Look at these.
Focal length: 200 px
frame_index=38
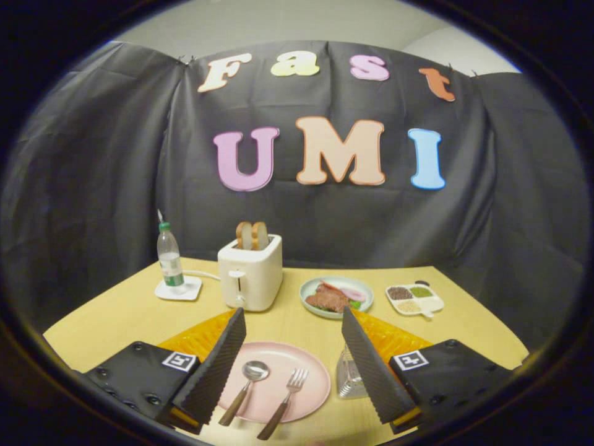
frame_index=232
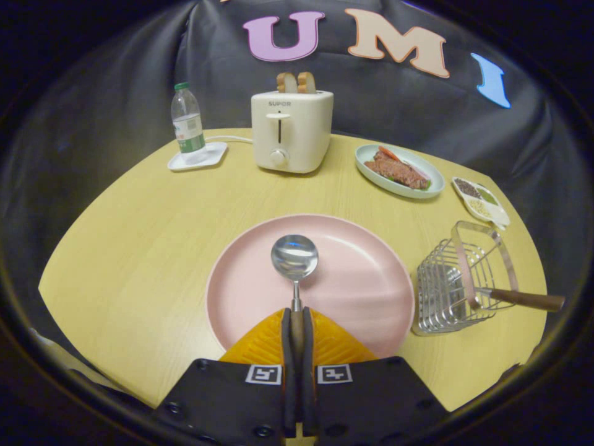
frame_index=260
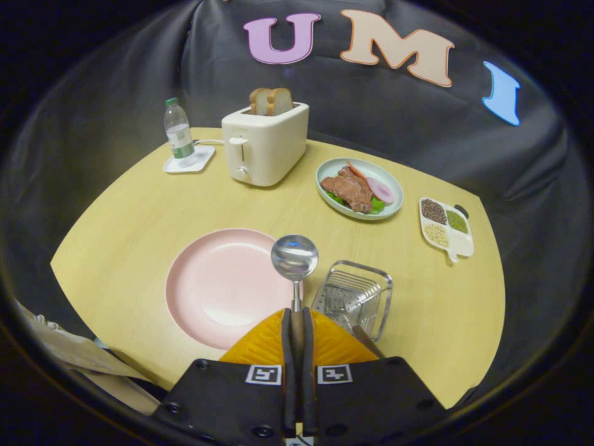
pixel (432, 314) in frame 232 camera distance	159 mm
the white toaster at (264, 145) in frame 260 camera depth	347 mm
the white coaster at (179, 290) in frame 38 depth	495 mm
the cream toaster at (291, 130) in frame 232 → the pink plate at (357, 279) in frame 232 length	275 mm
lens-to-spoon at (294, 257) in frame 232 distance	195 mm
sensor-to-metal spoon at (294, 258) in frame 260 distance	193 mm
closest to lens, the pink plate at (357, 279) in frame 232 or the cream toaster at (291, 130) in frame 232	The pink plate
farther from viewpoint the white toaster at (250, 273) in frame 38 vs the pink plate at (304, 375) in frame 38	The white toaster
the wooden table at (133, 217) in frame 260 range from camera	371 mm
